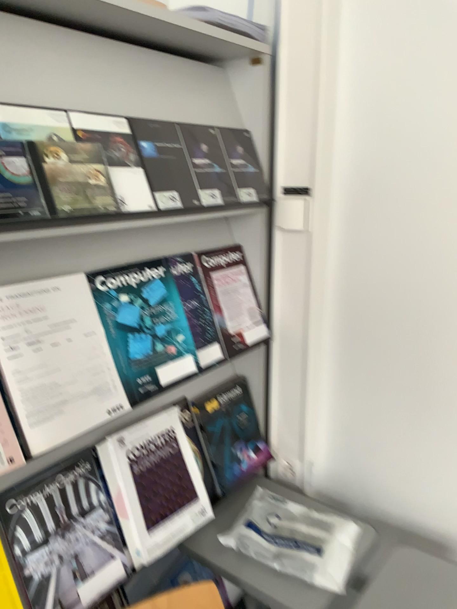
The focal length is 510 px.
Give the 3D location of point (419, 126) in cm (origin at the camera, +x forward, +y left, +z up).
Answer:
(113, -43, 39)

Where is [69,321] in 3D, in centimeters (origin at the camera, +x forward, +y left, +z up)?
(91, 29, -4)

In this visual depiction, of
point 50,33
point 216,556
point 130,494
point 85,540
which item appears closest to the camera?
point 50,33

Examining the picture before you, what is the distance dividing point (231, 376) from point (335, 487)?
0.44 metres

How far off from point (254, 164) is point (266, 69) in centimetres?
24

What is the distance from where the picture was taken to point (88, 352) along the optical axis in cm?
92

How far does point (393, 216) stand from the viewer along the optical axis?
1.21 meters

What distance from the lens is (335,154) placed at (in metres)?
1.25

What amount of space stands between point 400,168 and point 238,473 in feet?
2.84

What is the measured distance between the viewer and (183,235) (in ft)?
3.98

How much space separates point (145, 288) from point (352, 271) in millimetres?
554

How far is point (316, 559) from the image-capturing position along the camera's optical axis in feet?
3.63

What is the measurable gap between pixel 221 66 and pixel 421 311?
0.77 m

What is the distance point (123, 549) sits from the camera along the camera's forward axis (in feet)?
3.44

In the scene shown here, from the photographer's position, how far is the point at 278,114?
135cm

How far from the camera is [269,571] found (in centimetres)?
112

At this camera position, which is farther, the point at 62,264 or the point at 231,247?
the point at 231,247

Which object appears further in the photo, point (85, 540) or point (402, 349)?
point (402, 349)

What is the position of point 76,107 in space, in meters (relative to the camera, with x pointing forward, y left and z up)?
(0.89, 0.27, 0.34)

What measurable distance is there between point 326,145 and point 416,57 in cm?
26

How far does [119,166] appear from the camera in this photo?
0.91 meters

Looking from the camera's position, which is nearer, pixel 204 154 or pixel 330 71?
pixel 204 154

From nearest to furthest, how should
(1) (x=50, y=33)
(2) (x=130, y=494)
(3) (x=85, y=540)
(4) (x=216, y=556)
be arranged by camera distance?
(1) (x=50, y=33)
(3) (x=85, y=540)
(2) (x=130, y=494)
(4) (x=216, y=556)
